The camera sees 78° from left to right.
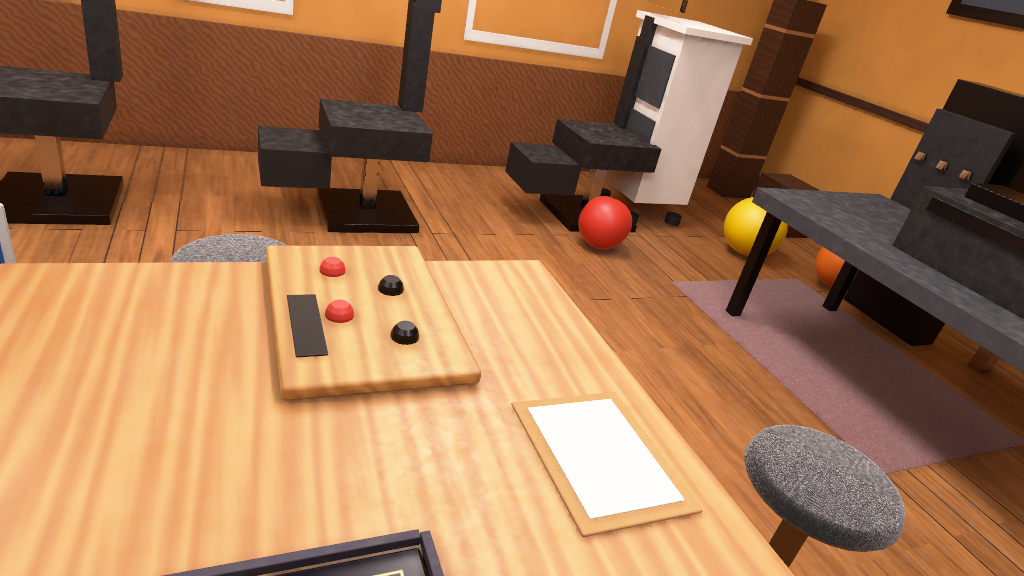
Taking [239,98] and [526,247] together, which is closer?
[526,247]

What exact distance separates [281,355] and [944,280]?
253.3cm

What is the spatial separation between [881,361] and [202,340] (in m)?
3.285

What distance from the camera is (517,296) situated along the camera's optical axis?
1.621 m

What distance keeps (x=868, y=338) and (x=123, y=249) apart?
3.823 m

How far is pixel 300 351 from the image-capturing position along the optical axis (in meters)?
1.198

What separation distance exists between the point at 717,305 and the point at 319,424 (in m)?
2.823

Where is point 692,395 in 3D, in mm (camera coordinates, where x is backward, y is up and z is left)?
(-2717, -463, -778)

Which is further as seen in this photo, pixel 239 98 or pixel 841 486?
pixel 239 98

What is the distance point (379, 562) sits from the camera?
0.877 meters

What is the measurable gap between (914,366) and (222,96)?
14.055ft

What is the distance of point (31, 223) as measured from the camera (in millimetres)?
2893

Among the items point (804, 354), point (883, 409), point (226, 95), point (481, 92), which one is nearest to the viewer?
point (883, 409)

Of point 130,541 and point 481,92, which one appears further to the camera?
point 481,92

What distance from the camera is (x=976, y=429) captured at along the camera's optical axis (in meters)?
2.904

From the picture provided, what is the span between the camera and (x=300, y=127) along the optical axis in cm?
419.5

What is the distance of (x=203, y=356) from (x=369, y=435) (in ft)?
1.219

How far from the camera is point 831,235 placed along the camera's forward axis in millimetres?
2780

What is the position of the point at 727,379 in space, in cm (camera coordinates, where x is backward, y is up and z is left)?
(-287.9, -41.8, -98.4)

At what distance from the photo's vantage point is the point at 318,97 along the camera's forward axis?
4.138 m

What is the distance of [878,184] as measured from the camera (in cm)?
470.5

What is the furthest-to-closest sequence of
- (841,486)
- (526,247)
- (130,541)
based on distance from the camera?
(526,247), (841,486), (130,541)

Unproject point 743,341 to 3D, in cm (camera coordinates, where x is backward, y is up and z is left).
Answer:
(-320.3, -27.2, -117.6)
